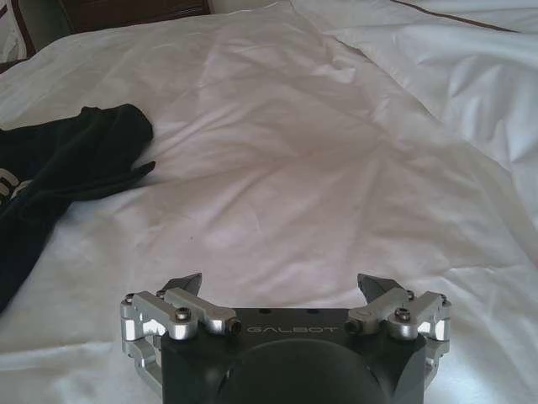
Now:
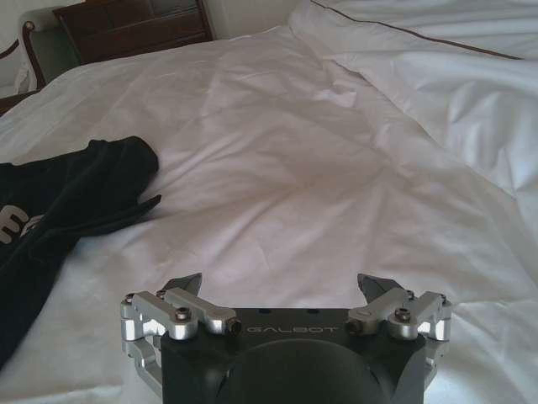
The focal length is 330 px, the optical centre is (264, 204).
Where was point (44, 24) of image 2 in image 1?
out of view
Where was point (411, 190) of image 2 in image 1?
[407, 162]
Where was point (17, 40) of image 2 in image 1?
[5, 6]
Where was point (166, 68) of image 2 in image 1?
[162, 39]
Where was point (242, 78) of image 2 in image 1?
[240, 51]
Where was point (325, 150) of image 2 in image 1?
[323, 123]
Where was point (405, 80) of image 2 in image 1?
[406, 54]
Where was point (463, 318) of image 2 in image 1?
[452, 282]
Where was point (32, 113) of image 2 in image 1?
[21, 80]
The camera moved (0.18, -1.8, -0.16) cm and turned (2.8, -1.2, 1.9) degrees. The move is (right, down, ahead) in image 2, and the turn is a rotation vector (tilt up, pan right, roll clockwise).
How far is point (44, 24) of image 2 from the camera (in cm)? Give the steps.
Match in image 1: out of view, so can't triangulate
Depth by eye ≈ 249.0 cm
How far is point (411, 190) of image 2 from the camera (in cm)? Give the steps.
Match in image 1: (407, 162)
Lens distortion: small
Corrected for the turn = (407, 162) rotated by (-2.8, 1.2, -1.9) degrees = (413, 173)
Shift in y = 173 - 190 = -17 px
Pixels from centre = 173 - 204 = -31 px
Depth = (focal length × move down - pixels from centre × move ahead) / shift = (330 × (-1.8) - (-31) × (-0.16)) / (-17) = (-594 - 4.96) / (-17) = -598.96 / (-17) = 35.2 cm
